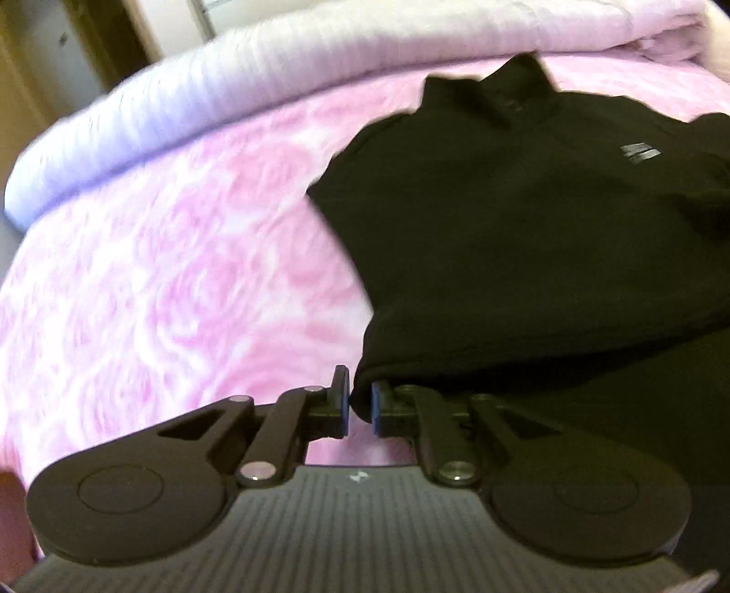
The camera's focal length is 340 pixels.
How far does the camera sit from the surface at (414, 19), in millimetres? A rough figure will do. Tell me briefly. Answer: Around 379 millimetres.
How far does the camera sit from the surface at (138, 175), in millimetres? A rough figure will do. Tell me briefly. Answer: Around 400 millimetres.
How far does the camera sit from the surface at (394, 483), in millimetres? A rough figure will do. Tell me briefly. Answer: Around 62 millimetres.
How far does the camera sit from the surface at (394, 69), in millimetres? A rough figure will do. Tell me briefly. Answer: Around 428 millimetres.
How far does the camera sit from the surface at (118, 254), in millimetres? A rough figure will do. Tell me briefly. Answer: Around 304 millimetres.
